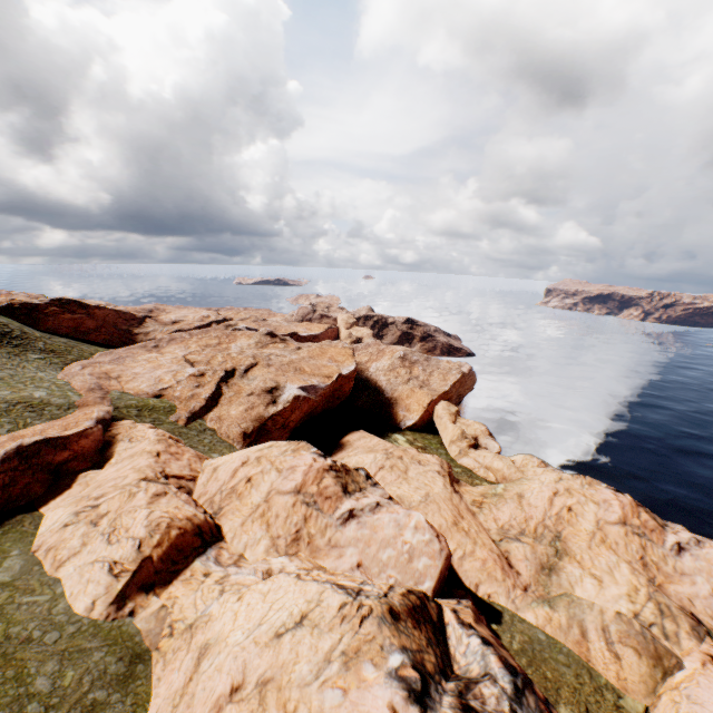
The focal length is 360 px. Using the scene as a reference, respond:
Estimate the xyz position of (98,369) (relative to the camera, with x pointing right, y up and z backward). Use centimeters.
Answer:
(-3258, -162, -4503)

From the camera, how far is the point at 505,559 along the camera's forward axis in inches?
1038

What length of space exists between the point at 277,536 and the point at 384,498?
25.2 ft

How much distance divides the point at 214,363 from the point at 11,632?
37040 mm

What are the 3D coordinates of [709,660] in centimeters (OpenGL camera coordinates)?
(1861, -1602, -1881)

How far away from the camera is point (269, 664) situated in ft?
37.0

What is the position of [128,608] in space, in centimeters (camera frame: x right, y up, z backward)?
(-1023, -1132, -1600)

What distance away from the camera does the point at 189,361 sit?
176 feet

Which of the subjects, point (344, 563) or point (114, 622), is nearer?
point (114, 622)

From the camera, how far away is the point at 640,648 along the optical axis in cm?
1934

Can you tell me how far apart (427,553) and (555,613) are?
867cm

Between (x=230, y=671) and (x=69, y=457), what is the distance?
2213 centimetres

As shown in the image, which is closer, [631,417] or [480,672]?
[480,672]

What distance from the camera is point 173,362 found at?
50500 mm

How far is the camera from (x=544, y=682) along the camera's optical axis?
17.8 metres

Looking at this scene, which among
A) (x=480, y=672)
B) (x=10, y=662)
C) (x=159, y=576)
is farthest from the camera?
(x=159, y=576)

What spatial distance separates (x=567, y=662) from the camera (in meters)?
19.3

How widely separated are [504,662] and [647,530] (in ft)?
76.8

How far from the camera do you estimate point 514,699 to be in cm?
1088

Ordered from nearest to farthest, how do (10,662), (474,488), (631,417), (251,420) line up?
(10,662) < (474,488) < (251,420) < (631,417)

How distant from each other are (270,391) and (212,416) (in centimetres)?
689

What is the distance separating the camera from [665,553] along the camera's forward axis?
2650cm

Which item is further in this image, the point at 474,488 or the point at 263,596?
the point at 474,488
